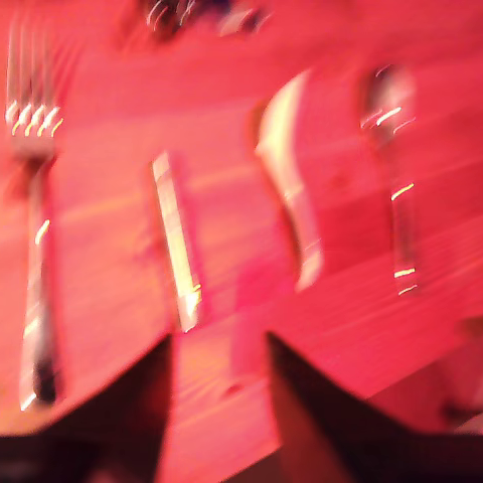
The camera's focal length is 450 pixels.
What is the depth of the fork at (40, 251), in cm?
28.1
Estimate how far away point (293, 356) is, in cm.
11.4
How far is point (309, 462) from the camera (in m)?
0.090
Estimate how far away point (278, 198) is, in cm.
33.3
